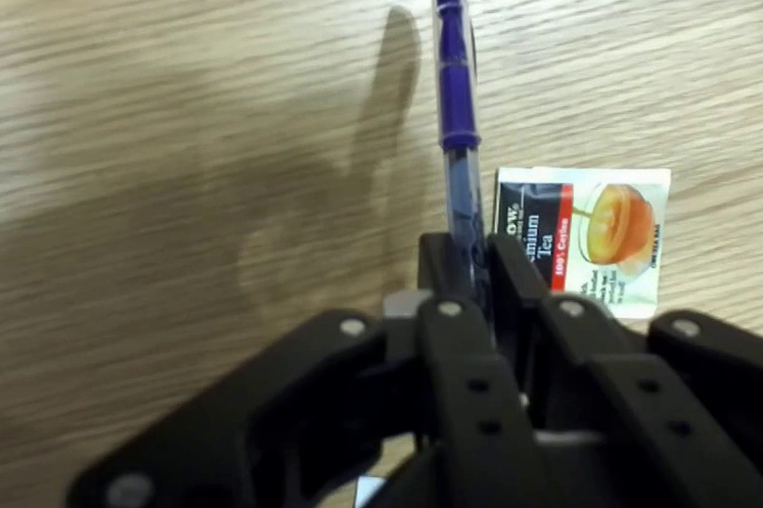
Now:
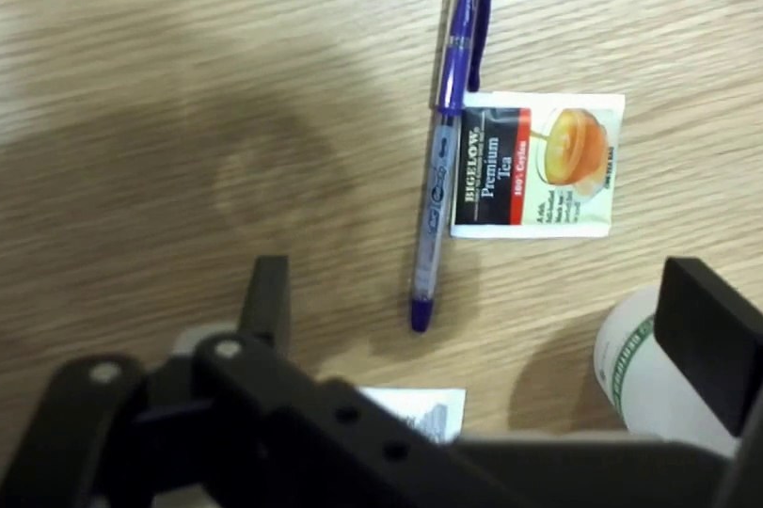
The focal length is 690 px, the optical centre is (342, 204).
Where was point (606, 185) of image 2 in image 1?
[652, 264]
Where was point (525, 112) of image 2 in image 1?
[567, 188]
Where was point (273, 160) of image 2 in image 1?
[301, 236]
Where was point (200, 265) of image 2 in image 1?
[222, 347]
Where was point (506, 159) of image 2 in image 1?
[547, 237]
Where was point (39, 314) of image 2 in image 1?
[50, 398]
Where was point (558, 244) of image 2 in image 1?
hidden
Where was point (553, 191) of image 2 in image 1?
[596, 271]
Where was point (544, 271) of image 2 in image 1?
hidden
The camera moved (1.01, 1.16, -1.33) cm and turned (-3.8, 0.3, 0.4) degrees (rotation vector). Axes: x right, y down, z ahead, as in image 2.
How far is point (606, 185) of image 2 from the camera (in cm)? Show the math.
Same point in image 1: (652, 264)
Lens distortion: small
Without the rotation = (652, 264) rotated by (3.8, -0.3, -0.4) degrees = (647, 216)
Parallax in x = 647 − 606 = 41 px
Pixels from centre = 647 − 342 = 305 px
Depth = (focal length × move right − pixels from centre × move ahead) / parallax = (690 × 1.01 − 305 × (-1.33)) / 41 = (696.9 − (-405.65)) / 41 = 1102.55 / 41 = 26.9 cm
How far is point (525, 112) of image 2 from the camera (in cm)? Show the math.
Same point in image 1: (567, 188)
Lens distortion: small
Without the rotation = (567, 188) rotated by (3.8, -0.3, -0.4) degrees = (564, 141)
Parallax in x = 564 − 525 = 39 px
Pixels from centre = 564 − 342 = 222 px
Depth = (focal length × move right − pixels from centre × move ahead) / parallax = (690 × 1.01 − 222 × (-1.33)) / 39 = (696.9 − (-295.26)) / 39 = 992.16 / 39 = 25.4 cm
